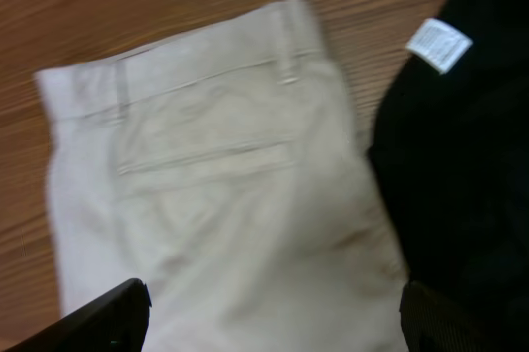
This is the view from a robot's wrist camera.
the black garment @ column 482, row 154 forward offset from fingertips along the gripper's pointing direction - 0.126 meters
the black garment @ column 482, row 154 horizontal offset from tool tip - right: 0.135 meters
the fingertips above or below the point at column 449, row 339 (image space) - above
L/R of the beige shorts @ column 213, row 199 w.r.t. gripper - left
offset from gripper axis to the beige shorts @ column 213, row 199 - left: 0.051 meters, down: 0.056 meters
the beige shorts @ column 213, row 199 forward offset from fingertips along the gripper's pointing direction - 0.166 meters
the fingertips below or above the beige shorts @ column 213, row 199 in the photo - below
